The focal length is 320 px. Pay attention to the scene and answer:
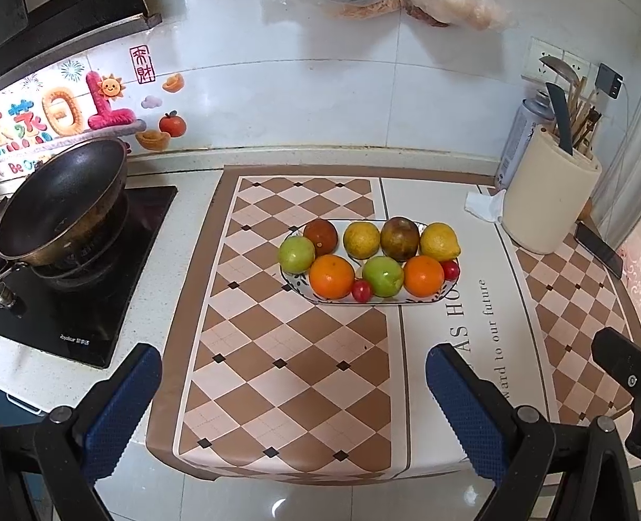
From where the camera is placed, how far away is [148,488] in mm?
838

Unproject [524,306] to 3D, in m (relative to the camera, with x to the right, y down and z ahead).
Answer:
(0.343, 0.079, 0.460)

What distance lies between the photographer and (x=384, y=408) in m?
0.38

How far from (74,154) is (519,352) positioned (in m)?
0.89

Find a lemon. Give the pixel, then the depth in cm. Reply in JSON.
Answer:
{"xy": [440, 241], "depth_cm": 45.5}

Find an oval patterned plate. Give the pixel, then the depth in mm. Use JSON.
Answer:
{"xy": [321, 301], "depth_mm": 455}

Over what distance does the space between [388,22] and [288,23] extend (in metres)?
0.17

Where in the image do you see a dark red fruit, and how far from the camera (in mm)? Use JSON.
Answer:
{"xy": [319, 234], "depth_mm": 476}

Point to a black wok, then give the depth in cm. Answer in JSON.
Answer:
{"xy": [64, 204], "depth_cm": 49.8}

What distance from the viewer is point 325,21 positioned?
429 mm

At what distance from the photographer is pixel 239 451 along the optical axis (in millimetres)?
336

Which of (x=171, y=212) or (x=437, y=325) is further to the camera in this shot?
(x=171, y=212)

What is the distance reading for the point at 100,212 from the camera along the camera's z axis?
39.9 cm

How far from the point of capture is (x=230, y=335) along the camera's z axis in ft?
1.42

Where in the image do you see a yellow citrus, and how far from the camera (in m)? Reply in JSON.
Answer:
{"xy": [362, 239], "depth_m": 0.472}

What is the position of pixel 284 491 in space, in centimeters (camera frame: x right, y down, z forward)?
(-10.2, 79.0, 89.2)

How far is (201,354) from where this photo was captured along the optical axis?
41.3cm

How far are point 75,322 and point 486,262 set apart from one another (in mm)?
714

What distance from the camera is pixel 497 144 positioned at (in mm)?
610

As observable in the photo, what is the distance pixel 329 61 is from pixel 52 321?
26.63 inches

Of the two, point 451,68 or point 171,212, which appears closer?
point 451,68

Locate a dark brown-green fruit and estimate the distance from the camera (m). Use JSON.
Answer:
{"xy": [399, 237], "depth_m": 0.468}

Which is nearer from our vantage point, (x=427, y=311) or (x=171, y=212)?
(x=427, y=311)
